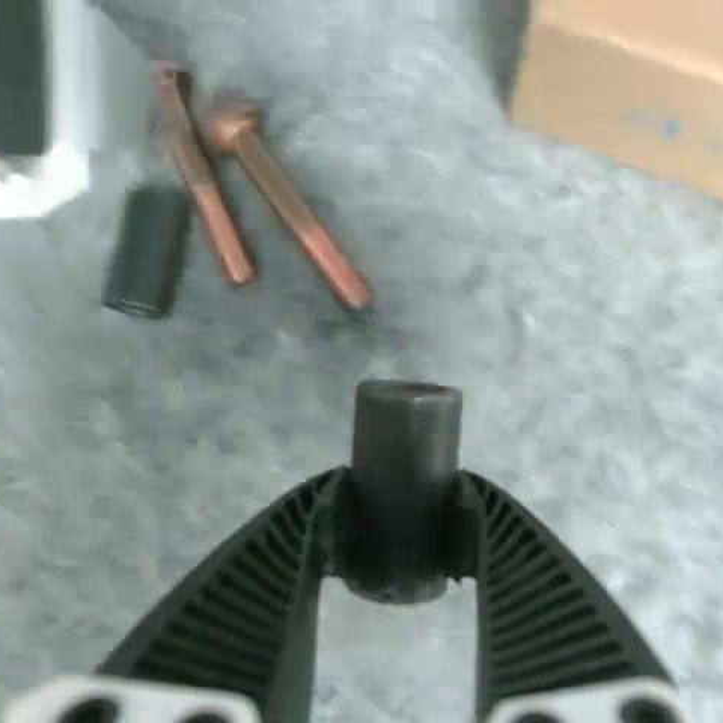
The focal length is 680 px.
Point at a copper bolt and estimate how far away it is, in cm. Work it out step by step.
Pixel: (231, 124)
Edges: (218, 103), (348, 308)
Size in pixels = sqrt((348 - 218)^2 + (308 - 103)^2) = 243 px
Physical size ≈ 7.3 cm
Distance from the camera = focal length * physical size / size in pixels = 680 * 7.3 / 243 = 20.4 cm
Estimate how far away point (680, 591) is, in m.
0.187
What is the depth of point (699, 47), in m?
0.221
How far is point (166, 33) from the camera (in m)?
0.219
